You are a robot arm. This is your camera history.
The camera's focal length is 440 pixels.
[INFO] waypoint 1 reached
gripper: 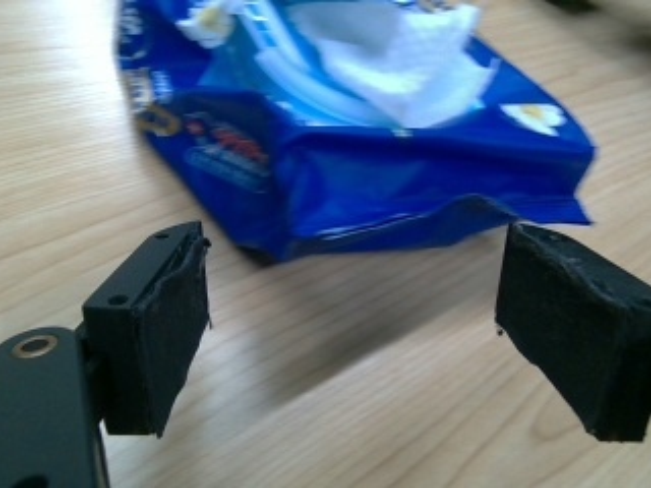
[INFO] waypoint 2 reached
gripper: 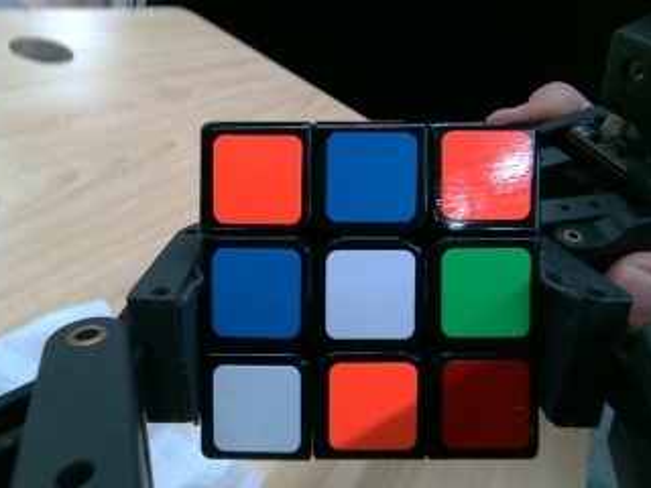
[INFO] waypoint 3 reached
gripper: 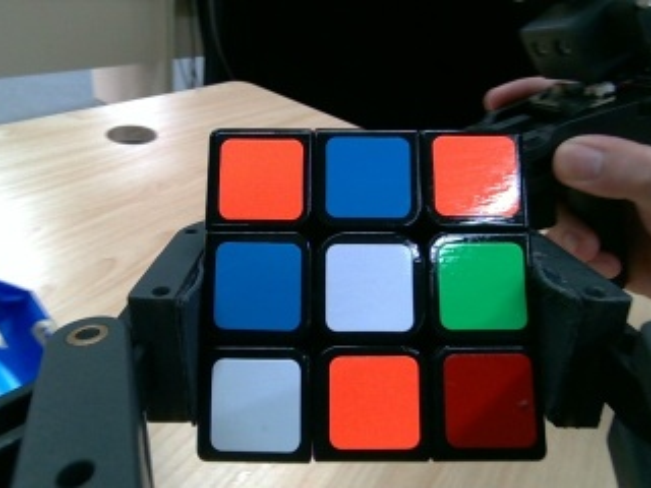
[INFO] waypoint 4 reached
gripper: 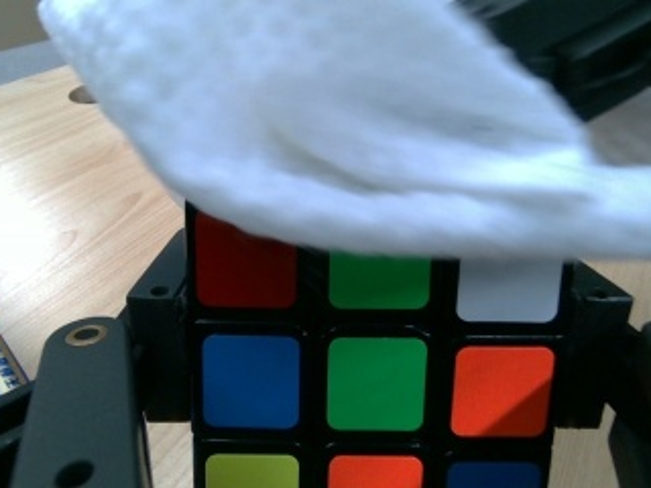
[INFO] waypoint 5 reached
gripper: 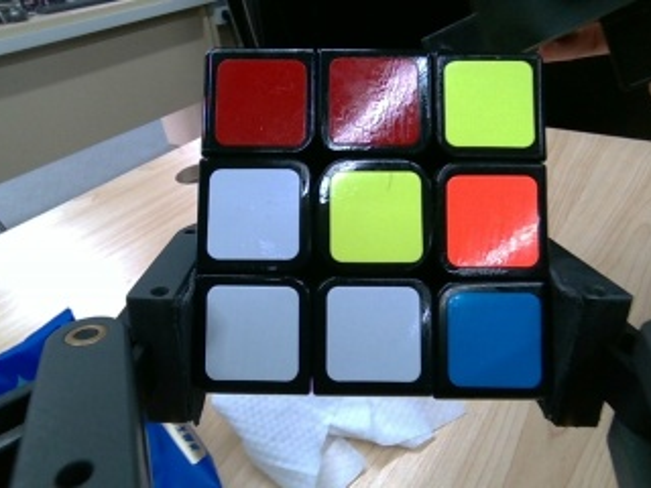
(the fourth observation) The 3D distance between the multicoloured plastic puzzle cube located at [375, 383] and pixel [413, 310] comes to fourteen millimetres.
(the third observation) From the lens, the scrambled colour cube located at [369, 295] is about eighty-two millimetres away.
